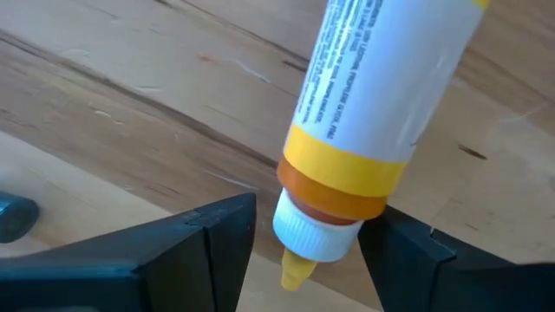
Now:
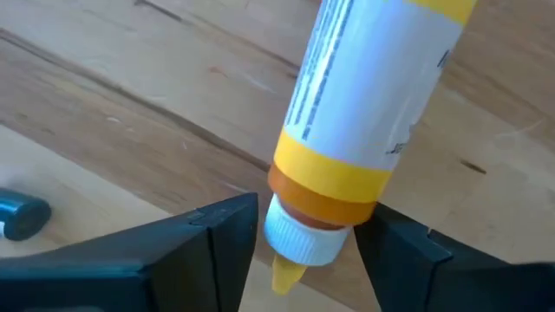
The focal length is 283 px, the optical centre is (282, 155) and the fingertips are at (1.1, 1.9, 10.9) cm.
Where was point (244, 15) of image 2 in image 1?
out of view
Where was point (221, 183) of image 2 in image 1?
[217, 176]
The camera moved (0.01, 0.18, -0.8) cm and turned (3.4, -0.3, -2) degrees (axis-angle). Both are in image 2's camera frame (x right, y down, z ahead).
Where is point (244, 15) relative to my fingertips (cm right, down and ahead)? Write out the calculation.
Match in image 1: out of view, so can't triangulate
Estimated depth ≈ 9.2 cm
Right of the camera = (x - centre x) * depth / focal length = (244 - 282) * 9.2 / 283 = -1.2 cm
Down from the camera = (y - centre y) * depth / focal length = (15 - 155) * 9.2 / 283 = -4.6 cm
Offset = (right, down, depth) - fingertips = (-1.2, -4.6, 9.2) - (1.1, 1.9, 10.9) = (-2.3, -6.5, -1.7) cm
Would the fingertips close on that exact spot? no
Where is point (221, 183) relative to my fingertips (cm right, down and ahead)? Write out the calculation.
Match in image 1: (217, 176)
Lens distortion: small
With the camera's turn undone = (217, 176) rotated by (-3.4, 0.3, 2) degrees = (217, 191)
Parallax in y = 191 - 183 = 8 px, too small to triangulate
Estimated depth ≈ 11.2 cm
Right of the camera = (x - centre x) * depth / focal length = (221 - 282) * 11.2 / 283 = -2.4 cm
Down from the camera = (y - centre y) * depth / focal length = (183 - 155) * 11.2 / 283 = 1.1 cm
Offset = (right, down, depth) - fingertips = (-2.4, 1.1, 11.2) - (1.1, 1.9, 10.9) = (-3.5, -0.8, 0.3) cm
Would the fingertips close on that exact spot? maybe
